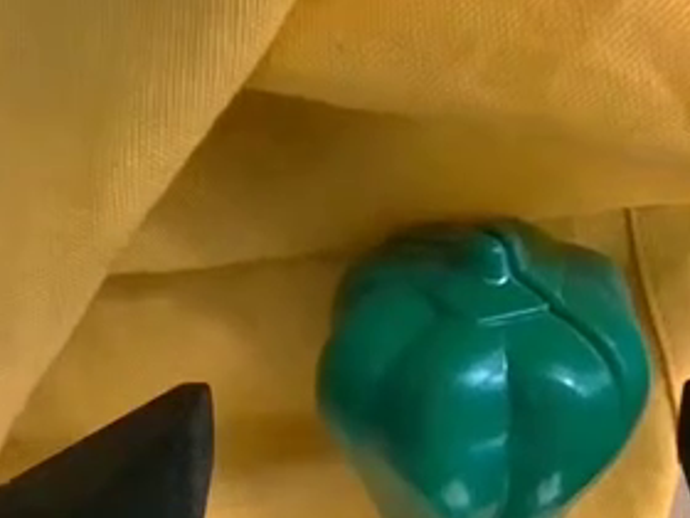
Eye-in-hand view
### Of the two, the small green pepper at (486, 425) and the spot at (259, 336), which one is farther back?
spot at (259, 336)

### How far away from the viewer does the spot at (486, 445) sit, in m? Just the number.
0.106

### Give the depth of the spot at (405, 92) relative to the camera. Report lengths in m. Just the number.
0.094

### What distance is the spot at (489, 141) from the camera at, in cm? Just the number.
11.0

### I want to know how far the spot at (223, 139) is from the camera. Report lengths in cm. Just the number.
11.6

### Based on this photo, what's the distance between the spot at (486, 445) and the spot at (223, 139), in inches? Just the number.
2.2

